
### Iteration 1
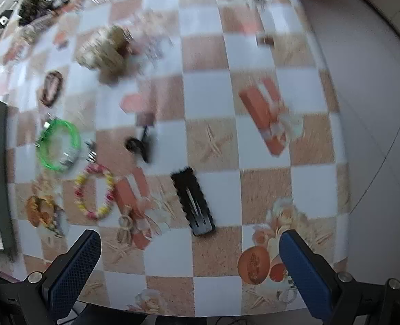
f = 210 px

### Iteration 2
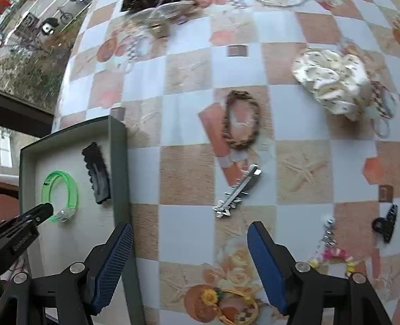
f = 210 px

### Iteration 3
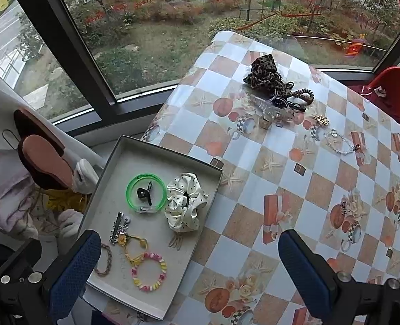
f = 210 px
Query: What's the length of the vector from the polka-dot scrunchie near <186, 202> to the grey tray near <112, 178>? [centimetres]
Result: 16.2 cm
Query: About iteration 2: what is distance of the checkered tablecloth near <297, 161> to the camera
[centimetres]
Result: 20.3 cm
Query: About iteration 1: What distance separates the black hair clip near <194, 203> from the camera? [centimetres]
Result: 24.9 cm
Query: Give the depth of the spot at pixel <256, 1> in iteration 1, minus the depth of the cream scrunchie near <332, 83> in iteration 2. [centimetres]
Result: 10.7 cm
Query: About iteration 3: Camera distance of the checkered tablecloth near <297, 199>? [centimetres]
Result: 39.1 cm
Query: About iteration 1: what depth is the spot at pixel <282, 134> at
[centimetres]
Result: 25.0 cm
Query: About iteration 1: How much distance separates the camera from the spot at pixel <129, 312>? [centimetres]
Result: 24.2 cm
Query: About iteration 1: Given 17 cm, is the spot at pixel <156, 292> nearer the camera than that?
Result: no
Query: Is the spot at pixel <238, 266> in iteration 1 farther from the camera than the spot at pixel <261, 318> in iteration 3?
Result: no
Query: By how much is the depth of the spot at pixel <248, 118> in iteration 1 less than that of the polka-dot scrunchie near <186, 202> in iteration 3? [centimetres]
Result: 10.1 cm
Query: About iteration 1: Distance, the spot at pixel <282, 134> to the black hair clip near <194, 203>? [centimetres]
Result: 13.9 cm
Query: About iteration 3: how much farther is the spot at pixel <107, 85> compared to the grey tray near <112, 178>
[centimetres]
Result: 38.9 cm
